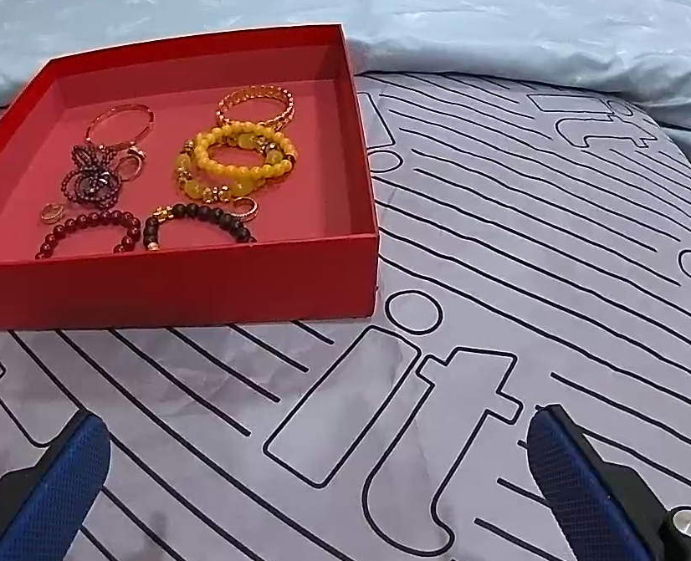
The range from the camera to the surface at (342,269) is 8.0 in.
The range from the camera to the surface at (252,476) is 7.2 in.
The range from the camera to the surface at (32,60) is 14.4 in.
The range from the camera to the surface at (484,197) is 11.3 in.
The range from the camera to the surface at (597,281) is 9.6 in.
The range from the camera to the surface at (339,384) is 8.2 in.
